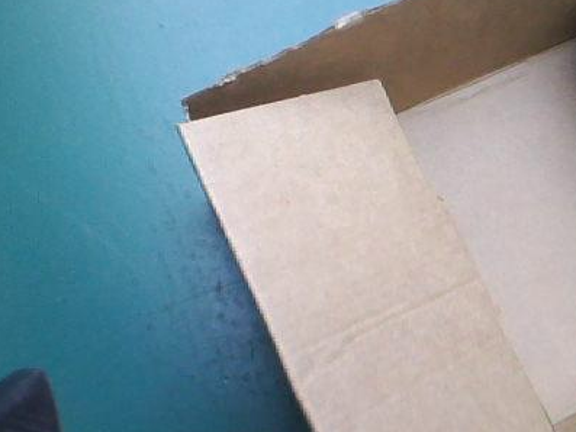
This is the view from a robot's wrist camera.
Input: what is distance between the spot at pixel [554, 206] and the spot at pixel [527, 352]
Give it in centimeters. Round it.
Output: 8
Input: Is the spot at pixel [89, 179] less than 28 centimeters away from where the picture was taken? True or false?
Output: false
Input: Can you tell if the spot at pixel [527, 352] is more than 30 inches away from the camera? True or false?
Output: false
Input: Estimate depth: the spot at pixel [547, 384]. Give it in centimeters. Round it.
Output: 35
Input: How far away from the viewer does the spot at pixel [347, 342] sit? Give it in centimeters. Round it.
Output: 24
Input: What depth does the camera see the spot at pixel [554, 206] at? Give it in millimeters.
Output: 368
